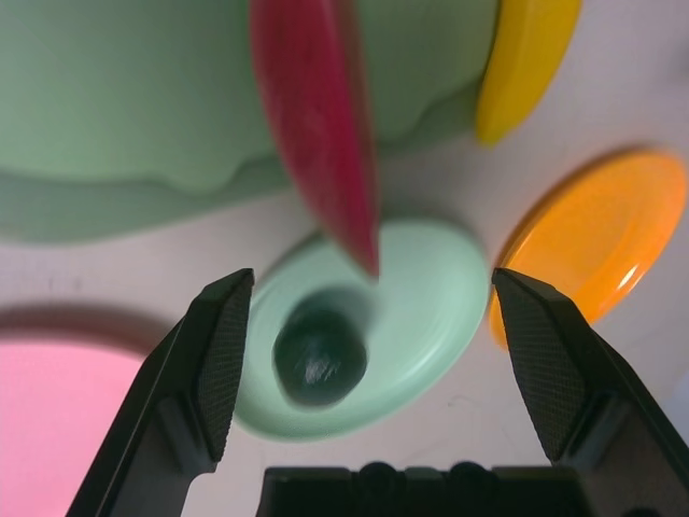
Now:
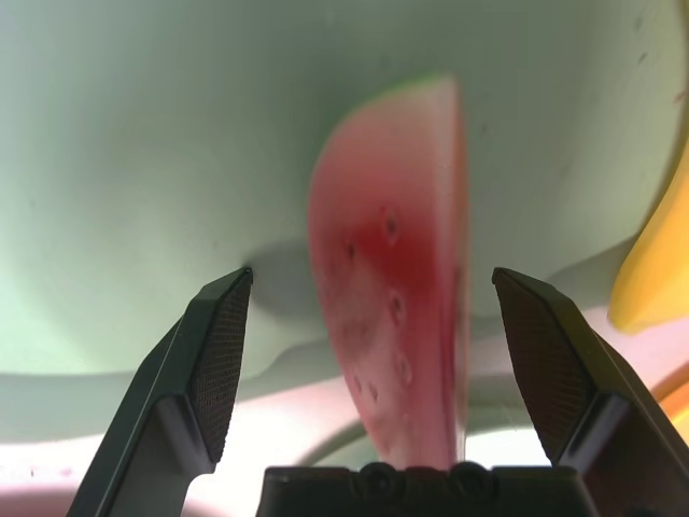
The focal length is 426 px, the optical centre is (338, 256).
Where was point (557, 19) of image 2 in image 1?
out of view
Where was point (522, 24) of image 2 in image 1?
out of view
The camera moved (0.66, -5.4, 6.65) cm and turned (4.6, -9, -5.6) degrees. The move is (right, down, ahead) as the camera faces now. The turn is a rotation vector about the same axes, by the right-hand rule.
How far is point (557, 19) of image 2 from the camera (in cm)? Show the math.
Same point in image 1: out of view, so can't triangulate
Depth by eye: about 10.4 cm
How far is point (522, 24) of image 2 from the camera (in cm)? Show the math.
Same point in image 1: out of view, so can't triangulate
Depth by eye: about 10.3 cm
